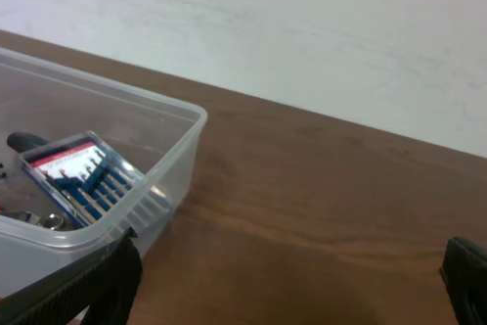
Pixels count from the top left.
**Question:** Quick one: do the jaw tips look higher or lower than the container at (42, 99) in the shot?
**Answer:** lower

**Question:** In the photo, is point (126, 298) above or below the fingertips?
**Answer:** below

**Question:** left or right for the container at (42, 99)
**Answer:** left

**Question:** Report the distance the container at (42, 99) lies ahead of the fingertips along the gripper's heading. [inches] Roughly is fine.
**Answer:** 10

